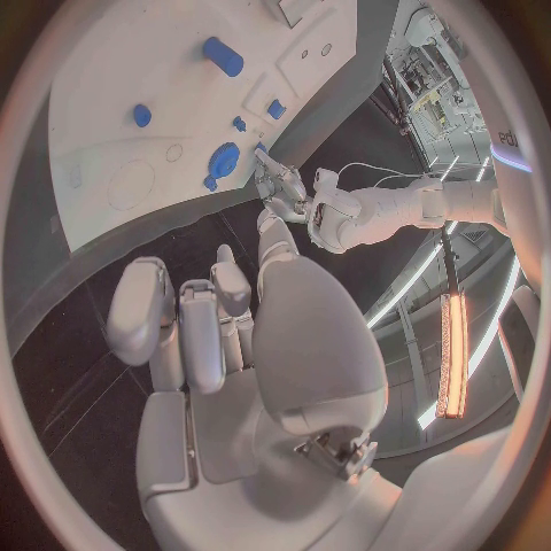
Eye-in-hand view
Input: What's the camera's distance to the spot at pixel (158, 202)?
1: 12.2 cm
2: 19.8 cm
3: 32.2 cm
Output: 2
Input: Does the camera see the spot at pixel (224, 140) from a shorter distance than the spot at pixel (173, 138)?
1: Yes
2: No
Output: 2
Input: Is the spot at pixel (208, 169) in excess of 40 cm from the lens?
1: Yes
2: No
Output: 2
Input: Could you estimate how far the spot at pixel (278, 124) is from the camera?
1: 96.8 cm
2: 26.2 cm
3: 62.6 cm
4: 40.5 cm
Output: 2
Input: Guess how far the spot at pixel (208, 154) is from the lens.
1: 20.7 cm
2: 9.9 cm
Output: 1
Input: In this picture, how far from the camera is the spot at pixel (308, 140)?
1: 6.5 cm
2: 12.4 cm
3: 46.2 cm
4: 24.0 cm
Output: 3
